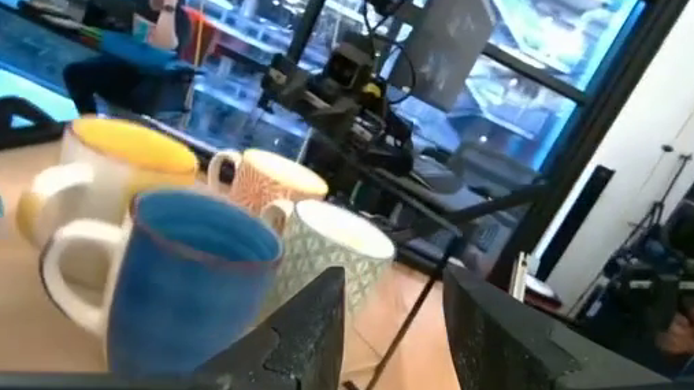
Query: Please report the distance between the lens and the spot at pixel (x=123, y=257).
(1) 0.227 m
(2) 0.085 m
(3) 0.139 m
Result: 1
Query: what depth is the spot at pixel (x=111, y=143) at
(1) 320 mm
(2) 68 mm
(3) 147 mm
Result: 1
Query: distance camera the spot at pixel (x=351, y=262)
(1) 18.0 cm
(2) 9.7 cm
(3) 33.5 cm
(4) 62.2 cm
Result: 3
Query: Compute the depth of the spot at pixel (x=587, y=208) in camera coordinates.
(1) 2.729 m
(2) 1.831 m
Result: 1
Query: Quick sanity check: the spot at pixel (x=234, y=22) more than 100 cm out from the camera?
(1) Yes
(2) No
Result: 1
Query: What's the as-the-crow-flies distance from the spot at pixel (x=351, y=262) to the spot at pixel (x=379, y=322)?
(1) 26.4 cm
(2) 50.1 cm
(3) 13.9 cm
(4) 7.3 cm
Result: 1
